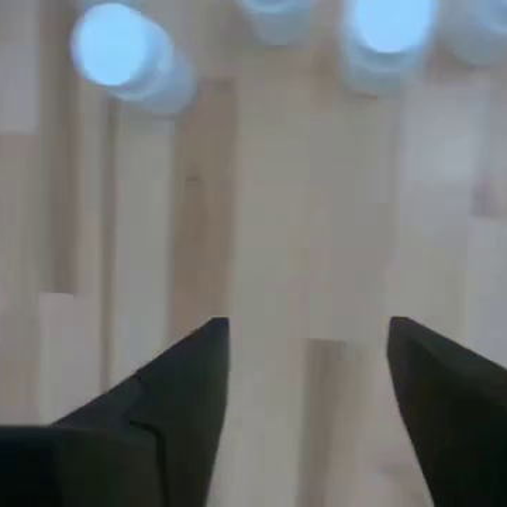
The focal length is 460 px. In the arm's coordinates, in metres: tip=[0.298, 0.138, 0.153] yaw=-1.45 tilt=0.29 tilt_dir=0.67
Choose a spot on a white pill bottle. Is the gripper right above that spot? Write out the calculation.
White pill bottle: pixel (487, 27)
Spot straight below the gripper: (327, 255)
Offset right in the picture ≈ 0.071 m
Offset up in the picture ≈ 0.109 m
Picture right, in the arm's axes = (cos(yaw), sin(yaw)) = (cos(-1.45), sin(-1.45)) = (0.121, -0.993)
Picture up, in the arm's axes = (-sin(yaw), cos(yaw)) = (0.993, 0.121)
Move = offset right · picture right + offset up · picture up = 0.071 · (0.121, -0.993) + 0.109 · (0.993, 0.121) = (0.117, -0.057) m
Target = tip + move = (0.298, 0.138) + (0.117, -0.057) = (0.415, 0.081) m
Distance to move = √(0.117² + (-0.057)²) = 0.130 m
Lined up (within 0.02 m)? 0.130 ≥ 0.02, so no
